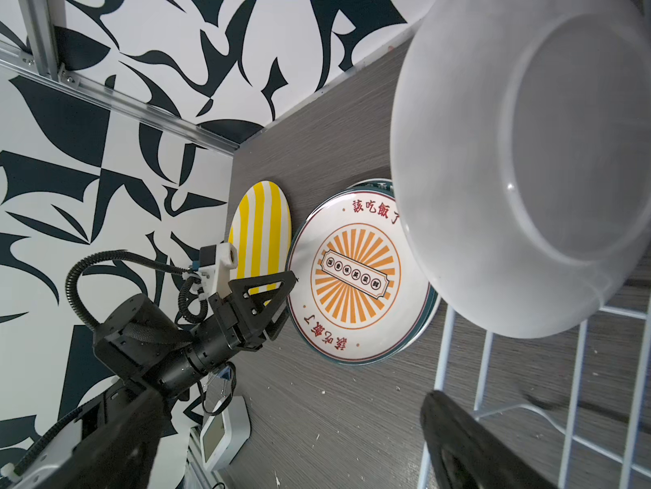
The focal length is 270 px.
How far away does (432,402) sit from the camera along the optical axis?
89mm

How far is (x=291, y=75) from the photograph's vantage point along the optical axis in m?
0.512

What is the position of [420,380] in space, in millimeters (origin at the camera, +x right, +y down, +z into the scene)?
(98, 133, 298)

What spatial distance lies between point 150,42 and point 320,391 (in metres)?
0.609

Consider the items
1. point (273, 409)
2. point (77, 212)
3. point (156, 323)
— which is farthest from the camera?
point (77, 212)

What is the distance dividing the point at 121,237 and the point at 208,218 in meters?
0.216

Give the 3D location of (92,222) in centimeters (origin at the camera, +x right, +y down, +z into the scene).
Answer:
(-52.5, -4.6, 56.2)

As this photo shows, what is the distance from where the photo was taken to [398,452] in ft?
0.994

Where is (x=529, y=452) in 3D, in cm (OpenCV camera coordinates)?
(15.6, 15.0, 23.0)

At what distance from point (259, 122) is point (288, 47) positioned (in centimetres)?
23.5

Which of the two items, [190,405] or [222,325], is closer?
[222,325]

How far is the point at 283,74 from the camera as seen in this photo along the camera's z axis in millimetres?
510

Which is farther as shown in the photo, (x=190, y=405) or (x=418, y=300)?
(x=190, y=405)

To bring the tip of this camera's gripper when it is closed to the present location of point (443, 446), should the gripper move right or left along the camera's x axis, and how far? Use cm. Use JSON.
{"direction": "right", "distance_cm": 4.0}

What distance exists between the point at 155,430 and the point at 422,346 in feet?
0.911

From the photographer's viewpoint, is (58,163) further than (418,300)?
Yes

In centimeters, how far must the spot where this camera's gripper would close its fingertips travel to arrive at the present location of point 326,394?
32.8

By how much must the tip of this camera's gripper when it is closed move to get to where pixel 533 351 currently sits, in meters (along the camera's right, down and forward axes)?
(0.169, 0.028, 0.143)

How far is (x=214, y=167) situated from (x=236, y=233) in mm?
245

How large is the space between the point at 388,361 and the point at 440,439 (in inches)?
10.05

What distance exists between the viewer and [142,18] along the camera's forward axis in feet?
1.329

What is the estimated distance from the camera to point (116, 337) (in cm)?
25.6

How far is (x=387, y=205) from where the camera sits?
33.0 centimetres

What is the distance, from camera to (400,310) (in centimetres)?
30.5

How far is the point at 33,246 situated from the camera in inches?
19.41

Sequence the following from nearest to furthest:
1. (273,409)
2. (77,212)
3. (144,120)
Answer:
(273,409), (77,212), (144,120)

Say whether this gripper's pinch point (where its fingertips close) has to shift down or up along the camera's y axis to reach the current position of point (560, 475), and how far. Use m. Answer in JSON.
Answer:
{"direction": "down", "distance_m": 0.103}
